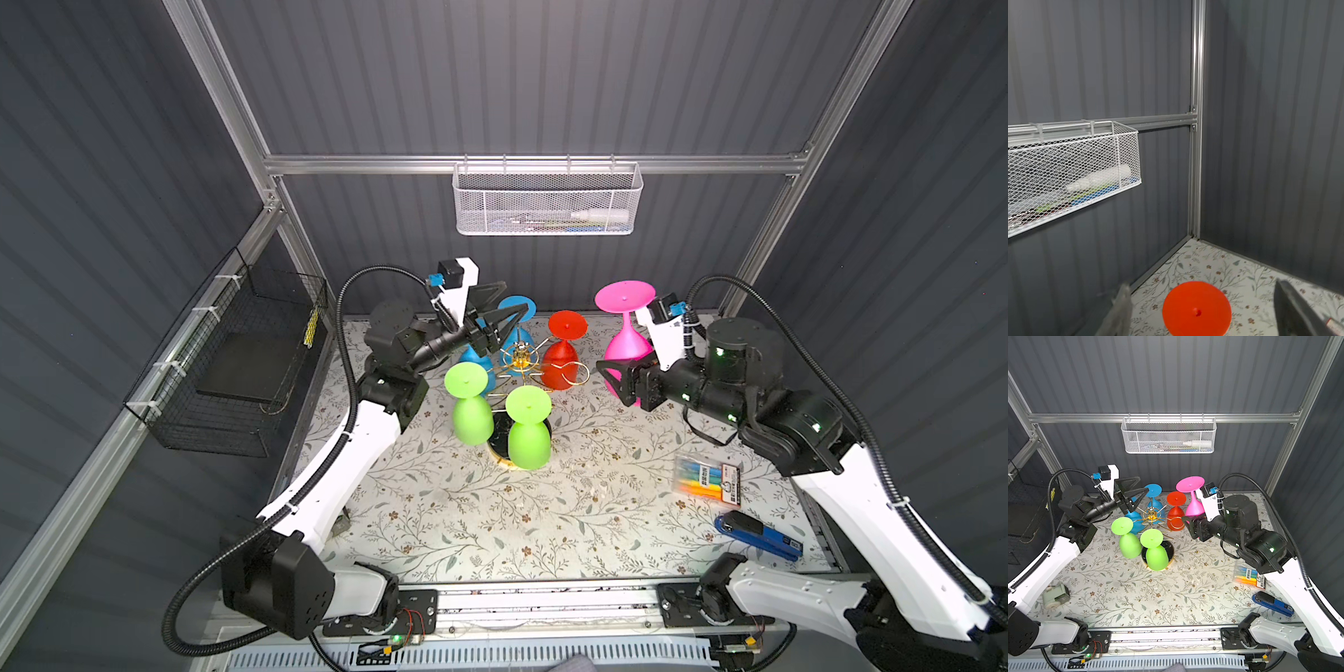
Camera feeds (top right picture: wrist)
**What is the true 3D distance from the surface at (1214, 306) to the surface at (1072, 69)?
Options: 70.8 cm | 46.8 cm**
46.8 cm

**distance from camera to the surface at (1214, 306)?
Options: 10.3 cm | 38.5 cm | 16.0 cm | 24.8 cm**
24.8 cm

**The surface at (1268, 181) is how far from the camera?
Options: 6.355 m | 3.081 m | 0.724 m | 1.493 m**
0.724 m

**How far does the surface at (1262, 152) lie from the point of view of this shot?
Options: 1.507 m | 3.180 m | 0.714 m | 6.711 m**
0.714 m

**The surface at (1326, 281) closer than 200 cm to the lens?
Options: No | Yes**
Yes

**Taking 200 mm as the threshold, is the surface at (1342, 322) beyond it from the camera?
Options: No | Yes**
Yes

